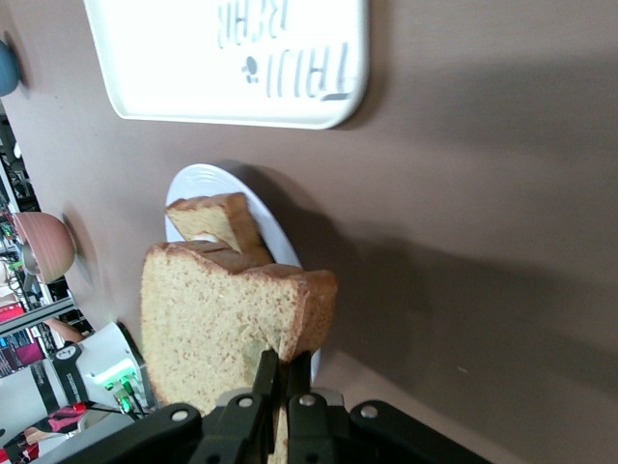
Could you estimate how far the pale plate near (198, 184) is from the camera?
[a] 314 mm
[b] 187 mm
[a] 314 mm
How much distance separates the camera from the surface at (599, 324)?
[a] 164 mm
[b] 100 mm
[a] 164 mm
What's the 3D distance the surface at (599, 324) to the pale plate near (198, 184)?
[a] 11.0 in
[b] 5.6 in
[a] 11.0 in
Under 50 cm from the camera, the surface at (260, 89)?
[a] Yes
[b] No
[a] Yes
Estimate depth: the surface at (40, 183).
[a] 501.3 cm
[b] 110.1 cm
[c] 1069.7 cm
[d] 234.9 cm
[b] 110.1 cm
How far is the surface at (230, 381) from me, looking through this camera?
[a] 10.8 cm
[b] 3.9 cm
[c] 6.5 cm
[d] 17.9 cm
[d] 17.9 cm
